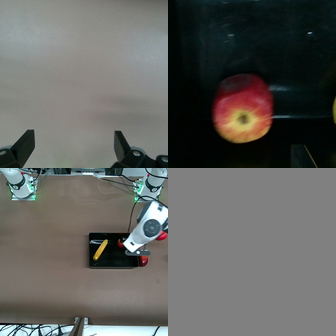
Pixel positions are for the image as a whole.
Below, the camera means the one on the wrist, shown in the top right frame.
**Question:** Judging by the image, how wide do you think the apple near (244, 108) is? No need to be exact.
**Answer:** 6 centimetres wide.

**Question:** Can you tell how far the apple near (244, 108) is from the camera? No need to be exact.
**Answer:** Maybe 26 centimetres.

